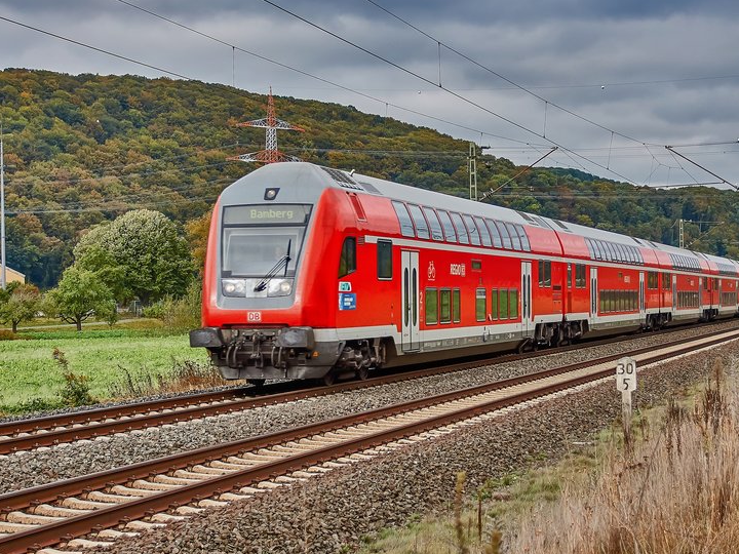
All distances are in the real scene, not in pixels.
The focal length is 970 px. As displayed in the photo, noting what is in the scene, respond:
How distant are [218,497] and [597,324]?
92.4 ft

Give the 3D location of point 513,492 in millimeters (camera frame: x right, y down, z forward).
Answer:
(1501, 2249, 10001)

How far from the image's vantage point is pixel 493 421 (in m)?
14.6

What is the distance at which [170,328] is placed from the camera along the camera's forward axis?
1935 inches

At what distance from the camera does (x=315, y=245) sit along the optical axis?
18.0 meters

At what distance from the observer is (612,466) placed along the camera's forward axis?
9131 mm

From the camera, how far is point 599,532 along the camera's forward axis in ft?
21.7

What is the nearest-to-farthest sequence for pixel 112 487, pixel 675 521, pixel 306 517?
1. pixel 675 521
2. pixel 306 517
3. pixel 112 487

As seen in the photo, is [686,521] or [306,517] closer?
[686,521]

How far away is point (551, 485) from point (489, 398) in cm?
695

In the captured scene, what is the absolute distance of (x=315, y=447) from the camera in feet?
40.0

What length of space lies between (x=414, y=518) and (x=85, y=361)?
2537 centimetres

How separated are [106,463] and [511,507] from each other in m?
4.96

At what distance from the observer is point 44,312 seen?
203ft

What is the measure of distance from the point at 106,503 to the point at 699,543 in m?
5.66

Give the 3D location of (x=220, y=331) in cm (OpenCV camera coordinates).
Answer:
(-279, 103, 1827)

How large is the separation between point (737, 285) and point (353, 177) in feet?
162

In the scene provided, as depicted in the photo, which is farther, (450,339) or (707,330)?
(707,330)

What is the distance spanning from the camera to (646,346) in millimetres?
32388

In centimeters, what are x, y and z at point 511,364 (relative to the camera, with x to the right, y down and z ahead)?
(373, 230, 2527)

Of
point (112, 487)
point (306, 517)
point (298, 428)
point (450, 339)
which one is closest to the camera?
point (306, 517)

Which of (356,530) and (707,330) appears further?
(707,330)

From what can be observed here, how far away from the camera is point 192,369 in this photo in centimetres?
2294
